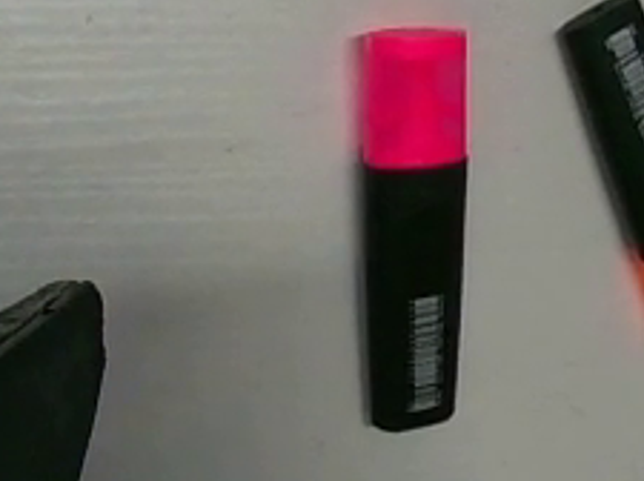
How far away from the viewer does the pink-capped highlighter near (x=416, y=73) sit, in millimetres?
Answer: 269 millimetres
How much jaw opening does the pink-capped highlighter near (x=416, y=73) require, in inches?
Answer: 1.0 inches
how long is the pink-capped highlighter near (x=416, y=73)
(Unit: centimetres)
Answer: 10.4 centimetres
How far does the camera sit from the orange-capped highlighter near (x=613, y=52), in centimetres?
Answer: 29.8 centimetres
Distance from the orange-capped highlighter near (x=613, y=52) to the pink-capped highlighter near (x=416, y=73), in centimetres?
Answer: 6.1 centimetres
